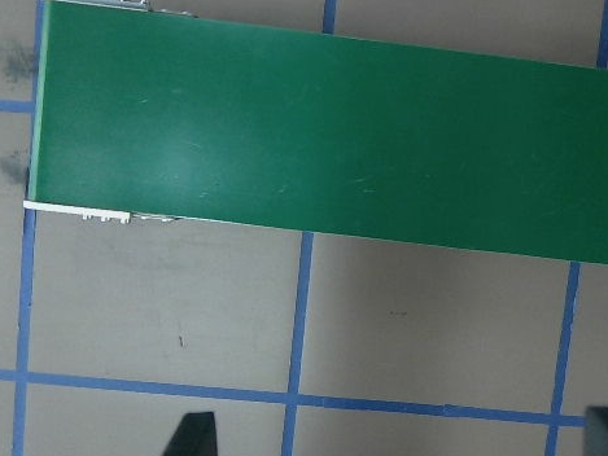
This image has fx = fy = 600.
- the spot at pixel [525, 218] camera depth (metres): 0.447
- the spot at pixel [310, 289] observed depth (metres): 0.534
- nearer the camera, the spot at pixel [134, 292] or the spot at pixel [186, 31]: spot at pixel [186, 31]
